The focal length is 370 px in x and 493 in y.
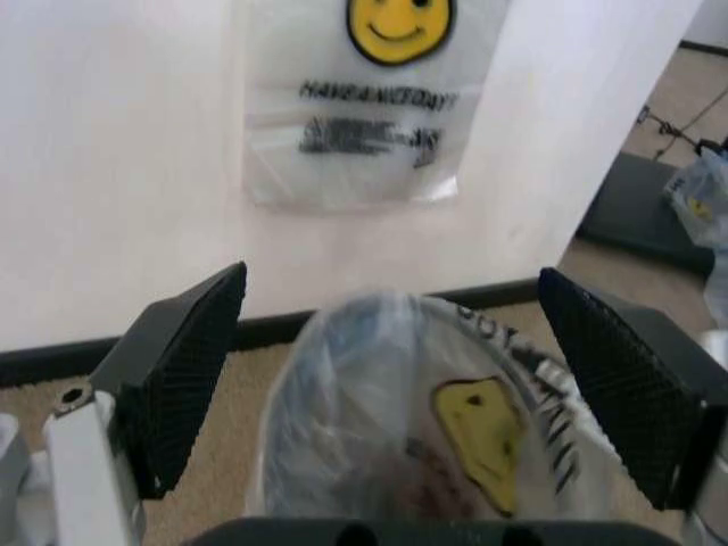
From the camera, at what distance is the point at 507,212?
65.3 centimetres

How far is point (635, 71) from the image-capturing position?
1.902 ft

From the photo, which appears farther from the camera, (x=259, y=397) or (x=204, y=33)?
(x=259, y=397)

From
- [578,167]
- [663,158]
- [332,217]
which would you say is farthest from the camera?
[663,158]

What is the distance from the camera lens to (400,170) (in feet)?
1.615

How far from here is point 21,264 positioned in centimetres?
41.9

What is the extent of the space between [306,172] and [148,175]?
0.578 ft

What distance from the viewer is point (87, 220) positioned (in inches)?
16.37

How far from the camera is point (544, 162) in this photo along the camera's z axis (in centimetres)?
61.9

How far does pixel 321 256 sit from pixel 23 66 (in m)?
0.353

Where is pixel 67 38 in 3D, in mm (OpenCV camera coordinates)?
(-263, -158, 328)

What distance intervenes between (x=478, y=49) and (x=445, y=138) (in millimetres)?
88

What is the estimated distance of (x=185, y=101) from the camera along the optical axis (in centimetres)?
38.6

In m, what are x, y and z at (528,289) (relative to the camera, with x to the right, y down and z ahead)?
(0.362, 0.025, 0.805)

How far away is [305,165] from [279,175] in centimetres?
3.2

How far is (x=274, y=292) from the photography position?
1.861 ft

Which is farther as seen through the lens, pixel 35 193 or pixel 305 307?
pixel 305 307
